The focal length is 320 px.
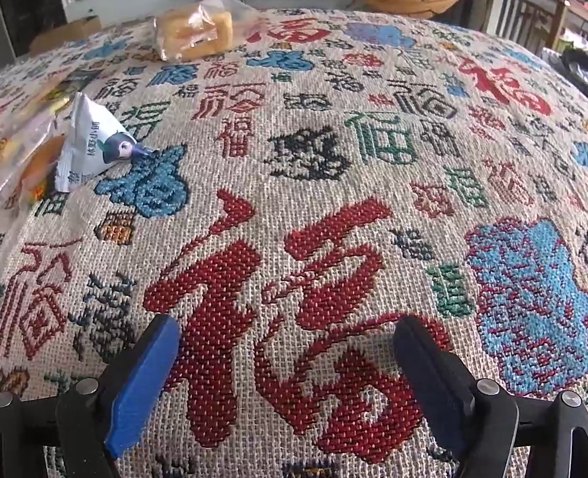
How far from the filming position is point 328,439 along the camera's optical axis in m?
0.093

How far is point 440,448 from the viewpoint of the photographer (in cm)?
8.8

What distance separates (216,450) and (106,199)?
13.7 cm

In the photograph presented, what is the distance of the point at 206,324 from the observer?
0.118 metres

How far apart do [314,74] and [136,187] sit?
170 mm

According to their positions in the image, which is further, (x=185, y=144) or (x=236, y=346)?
(x=185, y=144)

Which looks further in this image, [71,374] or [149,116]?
[149,116]

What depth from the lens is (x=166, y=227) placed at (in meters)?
0.145

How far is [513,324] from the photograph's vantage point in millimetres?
117

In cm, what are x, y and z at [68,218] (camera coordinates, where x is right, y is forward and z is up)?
(-12.5, 14.9, 1.1)

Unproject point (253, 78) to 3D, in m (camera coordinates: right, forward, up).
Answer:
(-0.032, 0.237, 0.129)

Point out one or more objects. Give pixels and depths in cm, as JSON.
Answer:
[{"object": "white triangular packet", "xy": [94, 144], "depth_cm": 14.9}, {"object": "bread", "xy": [196, 31], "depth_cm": 24.1}]

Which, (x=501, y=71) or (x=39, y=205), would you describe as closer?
(x=39, y=205)

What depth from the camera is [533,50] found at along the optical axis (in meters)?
1.231

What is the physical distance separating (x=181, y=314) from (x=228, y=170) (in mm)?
85

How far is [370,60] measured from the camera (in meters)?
0.272

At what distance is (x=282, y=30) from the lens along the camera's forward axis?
32.6 centimetres

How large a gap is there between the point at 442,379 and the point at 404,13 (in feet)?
5.940
